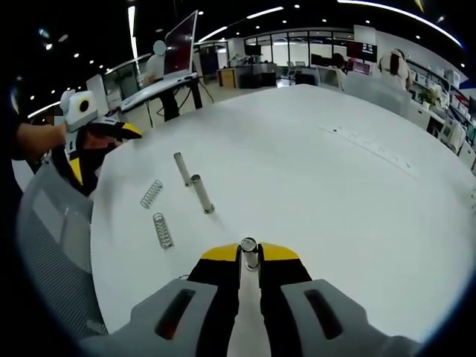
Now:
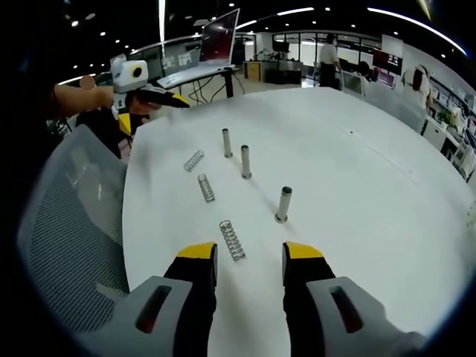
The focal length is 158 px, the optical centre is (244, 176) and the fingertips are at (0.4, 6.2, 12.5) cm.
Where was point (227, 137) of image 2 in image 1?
[182, 163]
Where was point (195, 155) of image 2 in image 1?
[152, 187]
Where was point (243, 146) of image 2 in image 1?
[194, 177]
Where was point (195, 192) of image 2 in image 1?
[152, 235]
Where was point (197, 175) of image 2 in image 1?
[153, 213]
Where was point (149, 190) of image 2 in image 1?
[112, 231]
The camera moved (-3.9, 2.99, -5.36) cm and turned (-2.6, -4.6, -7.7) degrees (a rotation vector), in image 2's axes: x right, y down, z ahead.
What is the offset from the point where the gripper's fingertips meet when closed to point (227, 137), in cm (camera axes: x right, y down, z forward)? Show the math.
In image 1: (182, 163)
Lens distortion: too large to triangulate
Depth by eye ≈ 27.9 cm
Right of the camera = (x - centre x) * depth / focal length = (227 - 244) * 27.9 / 158 = -3.0 cm
Down from the camera = (y - centre y) * depth / focal length = (137 - 176) * 27.9 / 158 = -6.9 cm
From the fingertips = (right, down, depth) - fingertips = (-3.0, -6.9, 27.9) - (0.4, 6.2, 12.5) = (-3.4, -13.1, 15.4) cm
Between the fingers? no
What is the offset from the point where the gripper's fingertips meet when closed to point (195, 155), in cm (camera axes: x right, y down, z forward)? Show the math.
In image 1: (152, 187)
Lens distortion: too large to triangulate
Depth by eye ≈ 30.2 cm
Right of the camera ≈ -9.7 cm
Down from the camera ≈ -4.2 cm
From the fingertips = (right, down, depth) - fingertips = (-9.7, -4.2, 30.2) - (0.4, 6.2, 12.5) = (-10.1, -10.4, 17.7) cm
Between the fingers? no
